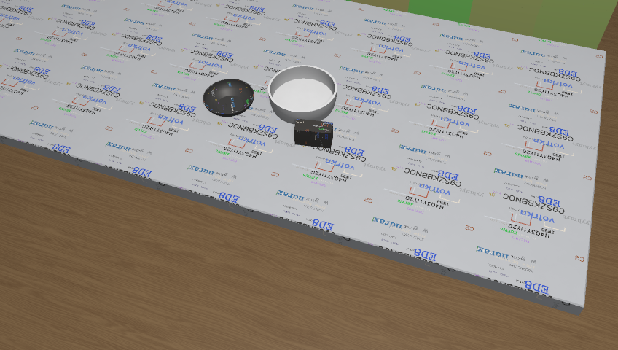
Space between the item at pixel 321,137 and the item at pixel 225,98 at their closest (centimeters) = 10
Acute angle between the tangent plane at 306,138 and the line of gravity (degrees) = 0
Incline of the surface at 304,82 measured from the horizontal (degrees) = 1
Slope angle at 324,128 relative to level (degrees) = 2
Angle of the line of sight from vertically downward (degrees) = 39
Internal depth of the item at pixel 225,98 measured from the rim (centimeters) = 2
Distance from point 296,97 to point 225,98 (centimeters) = 14
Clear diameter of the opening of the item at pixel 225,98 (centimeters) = 9
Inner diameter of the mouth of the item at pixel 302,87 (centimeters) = 12
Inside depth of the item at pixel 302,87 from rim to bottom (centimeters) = 3
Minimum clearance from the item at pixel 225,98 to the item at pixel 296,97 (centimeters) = 3
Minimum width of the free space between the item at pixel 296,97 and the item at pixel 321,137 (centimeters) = 2
